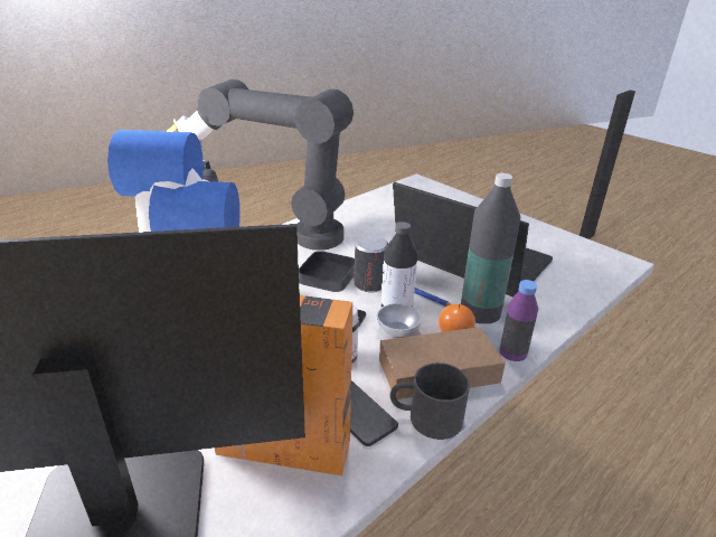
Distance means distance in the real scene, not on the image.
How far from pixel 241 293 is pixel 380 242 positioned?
628 mm

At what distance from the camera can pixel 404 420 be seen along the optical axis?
35.59 inches

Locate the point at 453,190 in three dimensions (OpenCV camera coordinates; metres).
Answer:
(0.303, -0.247, 1.721)

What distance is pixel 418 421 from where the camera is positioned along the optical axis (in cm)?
87.2

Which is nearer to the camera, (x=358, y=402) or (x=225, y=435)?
(x=225, y=435)

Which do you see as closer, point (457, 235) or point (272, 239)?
point (272, 239)

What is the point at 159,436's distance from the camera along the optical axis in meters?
0.692

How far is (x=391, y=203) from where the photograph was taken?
1.631 m

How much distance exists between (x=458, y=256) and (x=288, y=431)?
664 mm

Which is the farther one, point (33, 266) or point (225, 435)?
point (225, 435)

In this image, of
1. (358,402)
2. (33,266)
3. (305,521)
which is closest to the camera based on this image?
(33,266)

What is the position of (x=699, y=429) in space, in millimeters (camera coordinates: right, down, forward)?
(1222, 574, 1940)

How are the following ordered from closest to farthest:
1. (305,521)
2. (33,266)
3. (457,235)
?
(33,266) < (305,521) < (457,235)

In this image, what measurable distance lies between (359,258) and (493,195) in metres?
0.324

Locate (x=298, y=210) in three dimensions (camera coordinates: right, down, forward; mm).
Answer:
(-149, -143, 1347)

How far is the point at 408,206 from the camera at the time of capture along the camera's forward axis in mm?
1252

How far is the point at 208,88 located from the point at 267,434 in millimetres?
992

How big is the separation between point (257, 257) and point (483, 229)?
0.571 meters

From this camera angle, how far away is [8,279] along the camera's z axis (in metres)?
0.545

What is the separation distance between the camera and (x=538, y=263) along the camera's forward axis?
132.6cm

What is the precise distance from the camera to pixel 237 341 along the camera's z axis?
2.077ft

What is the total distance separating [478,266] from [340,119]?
45.7 centimetres

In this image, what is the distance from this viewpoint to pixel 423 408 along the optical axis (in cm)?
85.1
